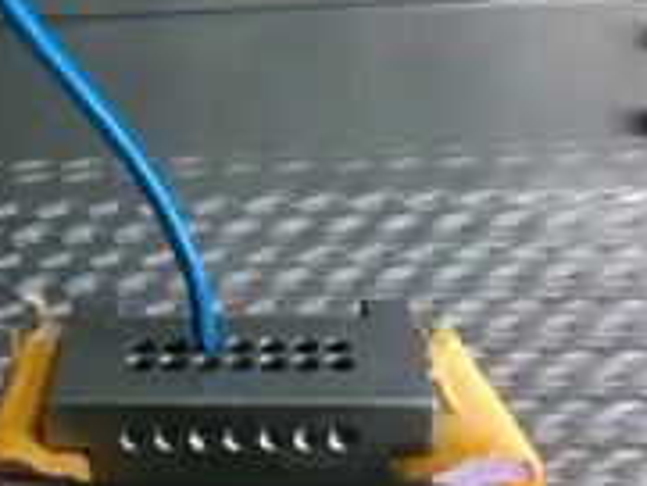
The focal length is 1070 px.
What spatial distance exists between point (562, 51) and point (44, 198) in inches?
7.74

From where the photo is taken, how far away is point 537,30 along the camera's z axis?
385 mm

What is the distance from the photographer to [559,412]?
42.5 cm

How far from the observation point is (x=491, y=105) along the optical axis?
39.2cm

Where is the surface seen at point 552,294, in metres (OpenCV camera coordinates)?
(0.085, 0.019, 0.412)

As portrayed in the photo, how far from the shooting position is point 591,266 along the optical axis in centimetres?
40.9

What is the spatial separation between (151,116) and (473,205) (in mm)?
123

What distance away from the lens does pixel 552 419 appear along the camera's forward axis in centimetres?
42.6

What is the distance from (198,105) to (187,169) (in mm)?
25

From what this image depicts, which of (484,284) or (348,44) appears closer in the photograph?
(348,44)

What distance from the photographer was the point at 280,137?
395 mm

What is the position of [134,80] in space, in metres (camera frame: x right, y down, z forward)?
(-0.069, -0.060, 0.389)

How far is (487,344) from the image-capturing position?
417 millimetres

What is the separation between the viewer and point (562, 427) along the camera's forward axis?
426mm

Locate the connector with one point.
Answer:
(244,384)

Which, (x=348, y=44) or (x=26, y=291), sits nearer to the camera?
(x=348, y=44)

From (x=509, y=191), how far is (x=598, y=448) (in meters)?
0.108
